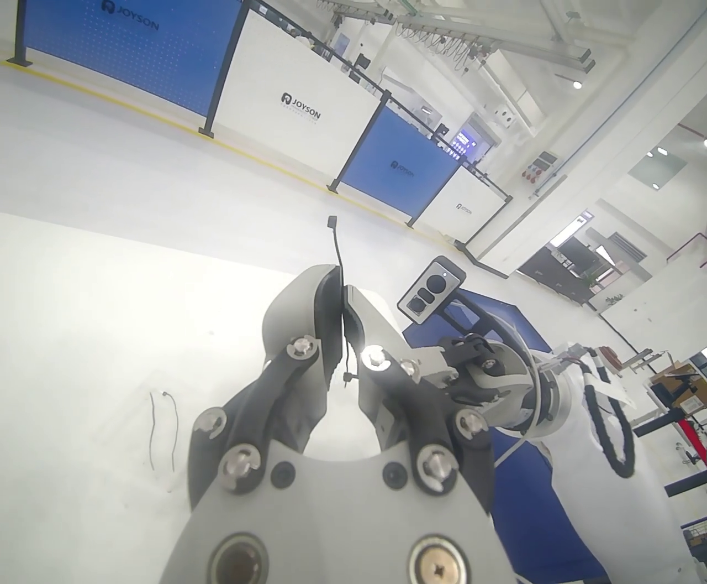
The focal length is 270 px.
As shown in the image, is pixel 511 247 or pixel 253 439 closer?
pixel 253 439

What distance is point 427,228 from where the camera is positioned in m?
4.465

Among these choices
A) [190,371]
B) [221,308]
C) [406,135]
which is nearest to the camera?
[190,371]

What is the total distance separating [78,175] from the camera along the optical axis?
4.624ft

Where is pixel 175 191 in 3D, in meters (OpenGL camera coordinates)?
(-1.154, 0.695, -1.785)

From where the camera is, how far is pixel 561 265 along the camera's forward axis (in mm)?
5459

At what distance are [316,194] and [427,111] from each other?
113.00 inches

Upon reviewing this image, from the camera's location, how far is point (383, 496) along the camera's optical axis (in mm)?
61

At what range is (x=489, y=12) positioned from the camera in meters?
4.205

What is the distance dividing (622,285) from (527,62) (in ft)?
15.493

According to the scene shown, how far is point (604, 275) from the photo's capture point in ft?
17.163

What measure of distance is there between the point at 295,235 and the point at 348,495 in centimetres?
229.2

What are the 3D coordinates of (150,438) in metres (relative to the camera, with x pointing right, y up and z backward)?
(-0.225, -0.170, -0.297)

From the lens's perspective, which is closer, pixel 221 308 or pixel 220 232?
pixel 221 308

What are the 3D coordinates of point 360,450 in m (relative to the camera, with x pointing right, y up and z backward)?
(0.029, -0.260, -0.428)

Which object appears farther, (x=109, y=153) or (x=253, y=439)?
(x=109, y=153)

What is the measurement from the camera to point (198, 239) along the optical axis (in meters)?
1.611

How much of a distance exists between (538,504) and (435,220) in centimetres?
432.8

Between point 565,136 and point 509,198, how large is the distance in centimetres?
113.6

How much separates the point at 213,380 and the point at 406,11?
7708mm

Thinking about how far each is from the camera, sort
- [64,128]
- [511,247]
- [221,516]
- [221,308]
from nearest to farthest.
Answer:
[221,516], [221,308], [64,128], [511,247]

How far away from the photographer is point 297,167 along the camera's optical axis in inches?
123.36

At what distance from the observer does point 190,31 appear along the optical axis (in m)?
1.995
